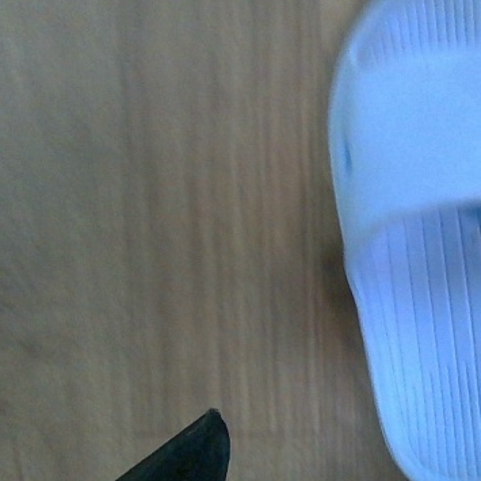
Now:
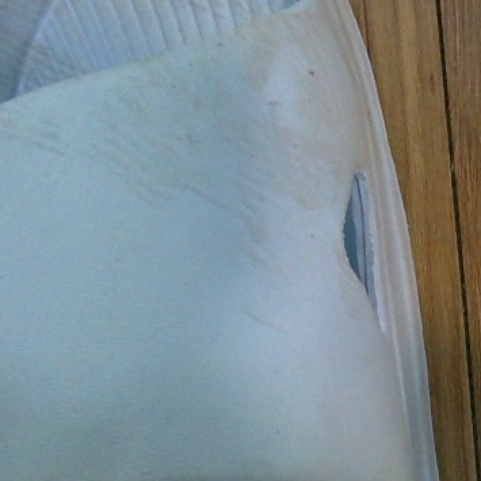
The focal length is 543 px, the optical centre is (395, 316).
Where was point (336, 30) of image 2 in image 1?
out of view
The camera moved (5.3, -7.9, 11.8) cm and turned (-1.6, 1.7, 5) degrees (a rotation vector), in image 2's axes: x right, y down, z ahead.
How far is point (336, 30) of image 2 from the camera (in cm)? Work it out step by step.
In image 1: out of view, so can't triangulate
Depth ≈ 11.0 cm
